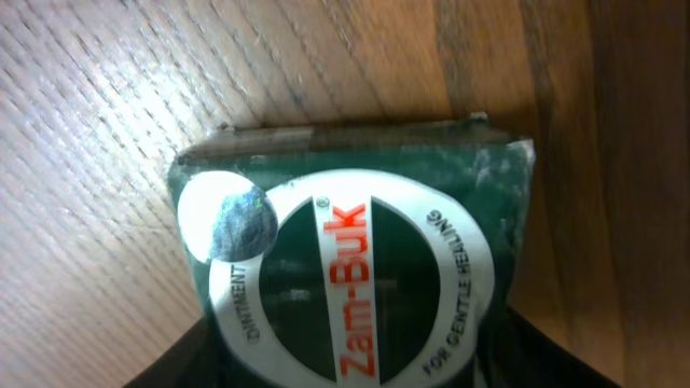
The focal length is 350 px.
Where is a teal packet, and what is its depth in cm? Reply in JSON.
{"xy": [353, 224], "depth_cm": 6.3}
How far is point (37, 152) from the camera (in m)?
0.08
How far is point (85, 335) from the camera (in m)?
0.11
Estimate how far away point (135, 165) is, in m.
0.08
